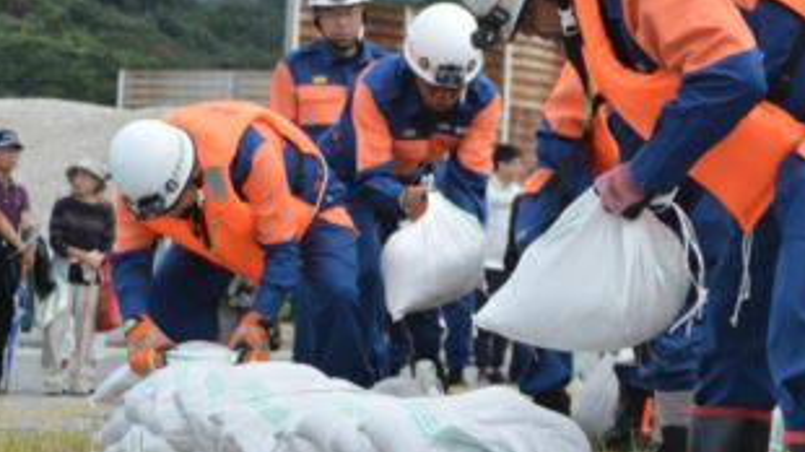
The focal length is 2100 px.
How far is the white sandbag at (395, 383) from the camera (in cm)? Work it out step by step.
Edge pixels: (372, 387), (420, 382)
Physical size ≈ 19.0 cm
Size in the image = √((420 − 372)² + (387 − 382)²) = 48 px
Distance from the camera = focal length × physical size / size in the image = 2100 × 19.0 / 48 = 831.2 cm
